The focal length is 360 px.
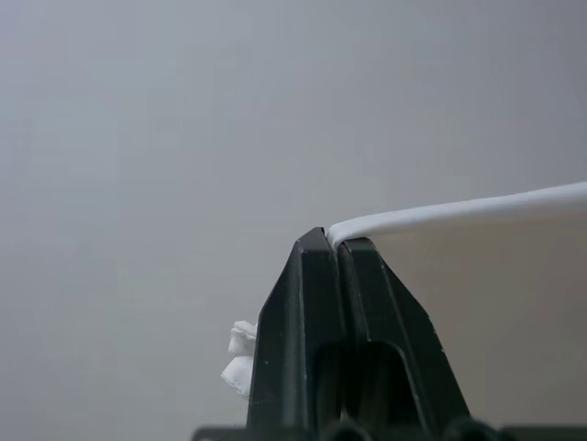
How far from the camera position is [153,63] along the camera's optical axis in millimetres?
466

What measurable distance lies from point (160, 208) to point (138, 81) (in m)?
0.168

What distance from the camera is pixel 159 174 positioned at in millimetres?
465

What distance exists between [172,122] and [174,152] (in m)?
0.039

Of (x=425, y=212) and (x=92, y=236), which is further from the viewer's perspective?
(x=92, y=236)

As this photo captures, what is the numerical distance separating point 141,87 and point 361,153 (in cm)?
29.7

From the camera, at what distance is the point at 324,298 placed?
0.219ft

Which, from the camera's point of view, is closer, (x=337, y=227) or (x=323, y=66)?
(x=337, y=227)

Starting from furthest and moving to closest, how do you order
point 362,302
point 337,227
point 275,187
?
1. point 275,187
2. point 337,227
3. point 362,302

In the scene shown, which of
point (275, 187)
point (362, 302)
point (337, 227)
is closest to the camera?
point (362, 302)

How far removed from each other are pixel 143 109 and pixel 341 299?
475mm

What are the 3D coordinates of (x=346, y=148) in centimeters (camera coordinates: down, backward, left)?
(-9.3, -45.5, -6.8)

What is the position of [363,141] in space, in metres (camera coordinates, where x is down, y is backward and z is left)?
(-0.101, -0.454, -0.090)

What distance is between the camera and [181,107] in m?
0.464

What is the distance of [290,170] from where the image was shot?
457mm

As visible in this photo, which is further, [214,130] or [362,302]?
[214,130]

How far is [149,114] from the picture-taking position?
46.6 centimetres

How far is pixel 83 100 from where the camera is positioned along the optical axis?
469mm

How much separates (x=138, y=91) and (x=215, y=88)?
0.100 m

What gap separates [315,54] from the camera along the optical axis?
45.9 centimetres

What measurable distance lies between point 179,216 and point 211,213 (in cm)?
4.2

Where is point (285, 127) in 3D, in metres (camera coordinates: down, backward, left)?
(-0.120, -0.459, 0.008)

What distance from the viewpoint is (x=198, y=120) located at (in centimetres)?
46.4
